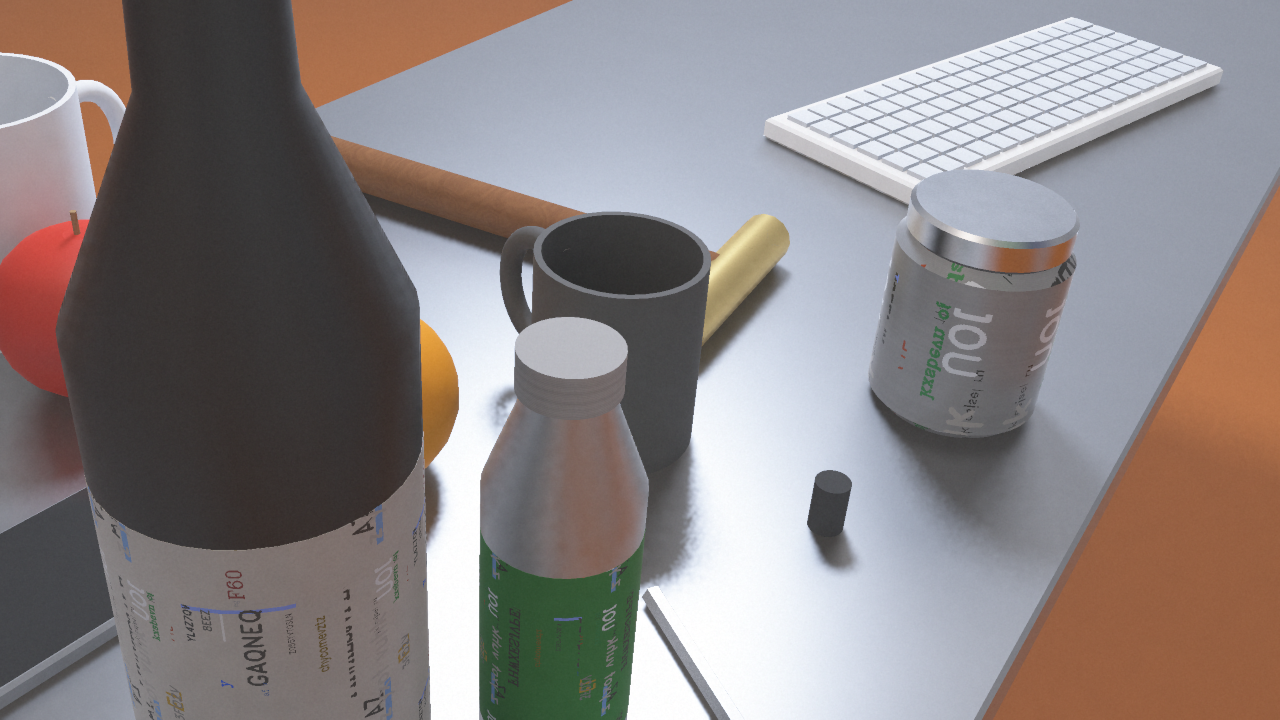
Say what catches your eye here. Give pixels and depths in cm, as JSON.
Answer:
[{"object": "mug", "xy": [642, 320], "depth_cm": 50.2}, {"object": "bottle", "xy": [561, 533], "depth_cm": 35.4}]

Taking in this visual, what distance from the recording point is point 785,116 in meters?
0.836

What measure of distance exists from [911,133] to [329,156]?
0.609m

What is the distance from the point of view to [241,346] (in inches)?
10.04

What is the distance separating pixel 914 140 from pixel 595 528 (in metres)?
0.523

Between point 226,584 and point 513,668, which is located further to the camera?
point 513,668

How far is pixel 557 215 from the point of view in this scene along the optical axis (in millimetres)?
681

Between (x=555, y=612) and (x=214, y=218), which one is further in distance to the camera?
(x=555, y=612)

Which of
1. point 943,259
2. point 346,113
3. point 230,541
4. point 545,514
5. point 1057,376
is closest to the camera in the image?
point 230,541

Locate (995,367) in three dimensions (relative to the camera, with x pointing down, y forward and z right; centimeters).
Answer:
(0.3, 55.6, 15.0)

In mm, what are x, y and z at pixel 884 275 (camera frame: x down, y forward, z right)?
(-45, 702, 130)

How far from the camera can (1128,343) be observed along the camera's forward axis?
66.1 cm

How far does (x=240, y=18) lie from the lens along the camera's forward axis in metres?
0.239

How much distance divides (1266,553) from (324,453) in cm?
143.4

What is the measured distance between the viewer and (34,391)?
56.5cm

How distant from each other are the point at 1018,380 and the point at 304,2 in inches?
96.20

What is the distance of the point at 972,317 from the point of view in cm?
54.4

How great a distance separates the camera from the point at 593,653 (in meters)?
0.383
